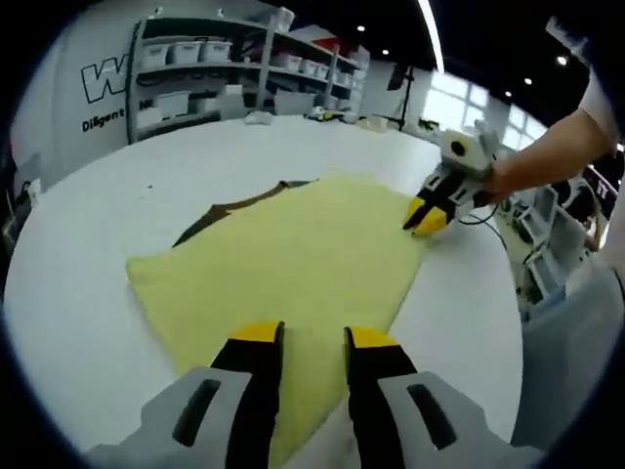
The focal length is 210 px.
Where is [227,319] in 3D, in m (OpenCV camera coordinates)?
(-0.065, 0.062, 0.132)

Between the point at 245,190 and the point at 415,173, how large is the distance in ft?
1.519

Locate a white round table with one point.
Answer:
(118,194)

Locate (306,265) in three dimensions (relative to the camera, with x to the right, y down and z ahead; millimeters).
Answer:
(-10, 29, 189)

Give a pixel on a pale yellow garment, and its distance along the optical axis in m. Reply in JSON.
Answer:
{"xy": [293, 254], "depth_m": 0.197}

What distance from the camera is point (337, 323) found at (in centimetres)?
14.5

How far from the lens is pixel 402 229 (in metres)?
0.263

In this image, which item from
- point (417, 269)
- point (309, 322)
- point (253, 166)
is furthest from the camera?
point (253, 166)

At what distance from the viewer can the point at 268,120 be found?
2.709 ft

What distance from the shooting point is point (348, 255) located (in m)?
0.208

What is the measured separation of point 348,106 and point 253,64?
3.017 metres

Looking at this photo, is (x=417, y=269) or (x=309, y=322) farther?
(x=417, y=269)

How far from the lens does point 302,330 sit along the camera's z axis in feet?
0.447

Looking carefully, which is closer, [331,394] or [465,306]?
[331,394]

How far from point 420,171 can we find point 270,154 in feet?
1.424

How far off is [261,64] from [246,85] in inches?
27.97

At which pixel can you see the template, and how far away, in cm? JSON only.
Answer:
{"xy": [229, 208], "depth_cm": 24.2}

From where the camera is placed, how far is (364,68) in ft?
12.723

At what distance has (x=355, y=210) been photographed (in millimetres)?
282

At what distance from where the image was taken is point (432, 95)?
3978 millimetres
